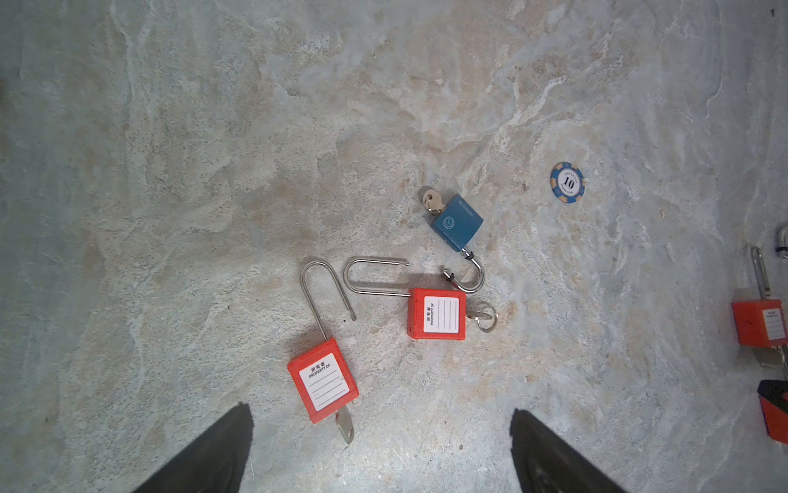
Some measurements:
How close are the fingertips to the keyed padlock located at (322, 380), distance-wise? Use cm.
approx. 12.1 centimetres
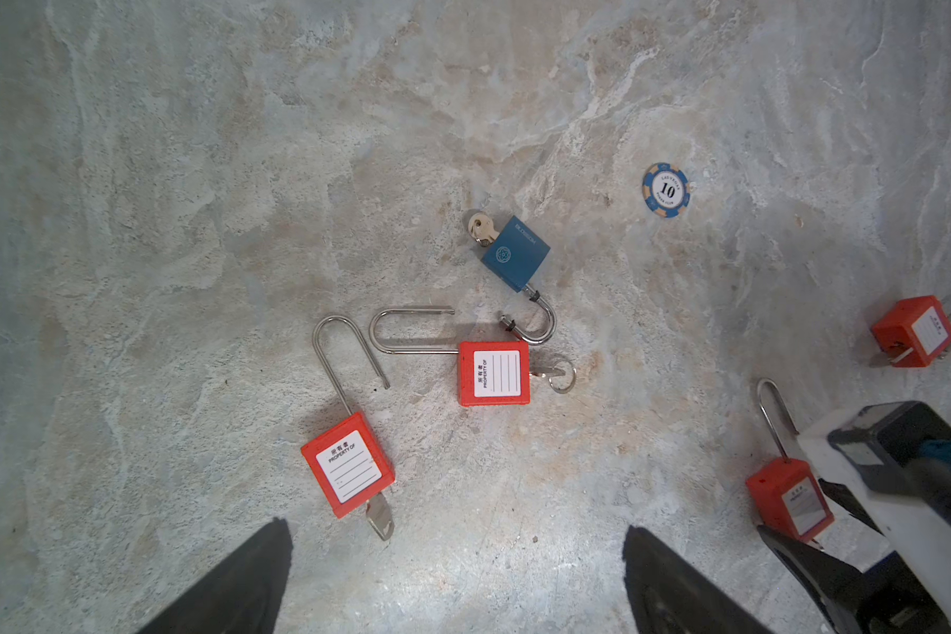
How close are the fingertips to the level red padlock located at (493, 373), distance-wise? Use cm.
approx. 13.6 centimetres
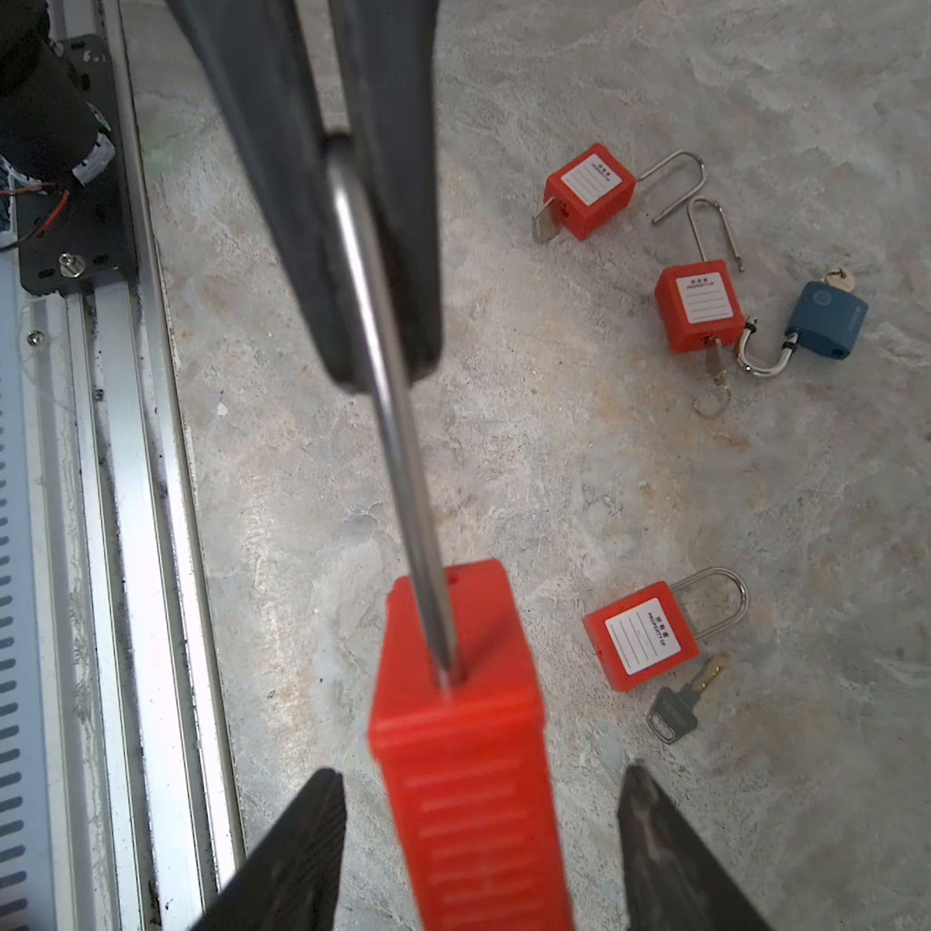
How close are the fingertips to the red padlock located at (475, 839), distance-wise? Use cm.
approx. 3.7 centimetres
